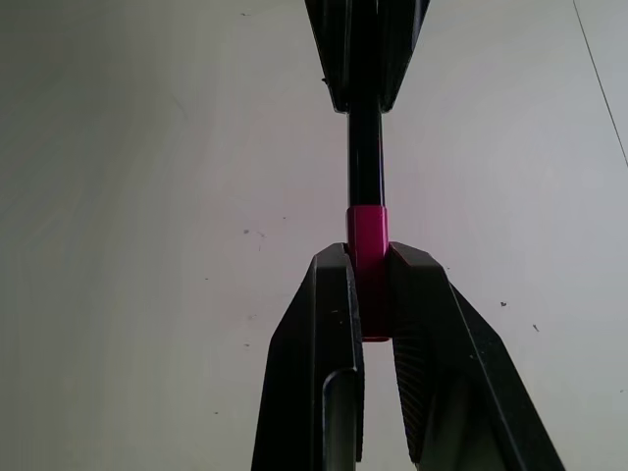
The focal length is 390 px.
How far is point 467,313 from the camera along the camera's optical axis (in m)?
0.069

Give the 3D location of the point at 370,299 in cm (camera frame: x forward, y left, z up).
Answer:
(9.1, -1.4, -1.5)

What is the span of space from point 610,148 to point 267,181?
240mm

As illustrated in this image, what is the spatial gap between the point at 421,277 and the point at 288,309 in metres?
0.027

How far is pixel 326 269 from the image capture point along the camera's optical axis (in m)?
0.079

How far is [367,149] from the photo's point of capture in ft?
0.330

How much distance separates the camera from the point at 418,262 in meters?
0.081

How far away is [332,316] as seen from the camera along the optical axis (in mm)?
67

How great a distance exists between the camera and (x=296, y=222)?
18.6cm

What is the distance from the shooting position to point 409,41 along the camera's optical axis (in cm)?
9.3

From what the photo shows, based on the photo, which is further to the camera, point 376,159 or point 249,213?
point 249,213

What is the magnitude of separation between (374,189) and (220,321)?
0.313 feet

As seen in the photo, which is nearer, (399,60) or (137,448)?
(399,60)

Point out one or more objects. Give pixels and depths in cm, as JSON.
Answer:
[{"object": "cap", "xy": [369, 246], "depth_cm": 9.5}]

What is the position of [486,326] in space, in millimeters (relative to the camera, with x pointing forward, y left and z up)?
(67, -31, -16)

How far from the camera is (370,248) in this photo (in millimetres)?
95

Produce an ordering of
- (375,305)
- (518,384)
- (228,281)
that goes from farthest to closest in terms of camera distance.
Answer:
1. (228,281)
2. (375,305)
3. (518,384)

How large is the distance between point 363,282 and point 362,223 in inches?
0.58
